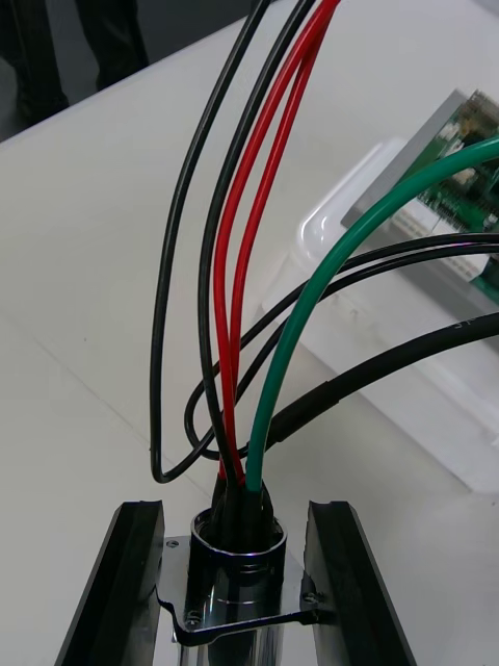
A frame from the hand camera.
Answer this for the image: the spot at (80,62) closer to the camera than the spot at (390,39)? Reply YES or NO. NO.
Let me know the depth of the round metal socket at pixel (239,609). 3.4 inches.
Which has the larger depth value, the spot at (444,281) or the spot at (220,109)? The spot at (220,109).
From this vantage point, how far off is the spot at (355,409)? 12.4 inches.
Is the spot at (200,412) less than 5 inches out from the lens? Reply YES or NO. NO.
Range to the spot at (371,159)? 12.5 inches.
